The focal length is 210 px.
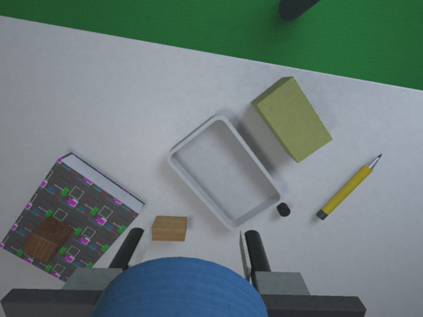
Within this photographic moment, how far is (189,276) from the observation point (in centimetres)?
6.3

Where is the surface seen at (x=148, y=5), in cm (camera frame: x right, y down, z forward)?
(-22.9, -56.0, 77.5)

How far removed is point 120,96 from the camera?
30.2cm

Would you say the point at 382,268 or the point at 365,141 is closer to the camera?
the point at 365,141

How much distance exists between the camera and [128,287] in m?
0.062

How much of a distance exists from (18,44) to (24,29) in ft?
0.069

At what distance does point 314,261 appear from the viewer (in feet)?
1.320

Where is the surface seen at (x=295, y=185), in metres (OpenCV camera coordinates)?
(0.138, 0.045, 0.349)

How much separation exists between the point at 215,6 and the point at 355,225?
2.699ft

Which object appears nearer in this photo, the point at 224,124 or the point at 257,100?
the point at 257,100

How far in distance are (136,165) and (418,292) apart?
1.979ft

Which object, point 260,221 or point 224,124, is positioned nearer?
point 224,124

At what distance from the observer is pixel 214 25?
797 millimetres

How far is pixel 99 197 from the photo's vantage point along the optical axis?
0.320 meters

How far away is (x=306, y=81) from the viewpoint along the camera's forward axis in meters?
0.295

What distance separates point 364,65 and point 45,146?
42.00 inches

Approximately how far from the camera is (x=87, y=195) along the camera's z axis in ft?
1.044
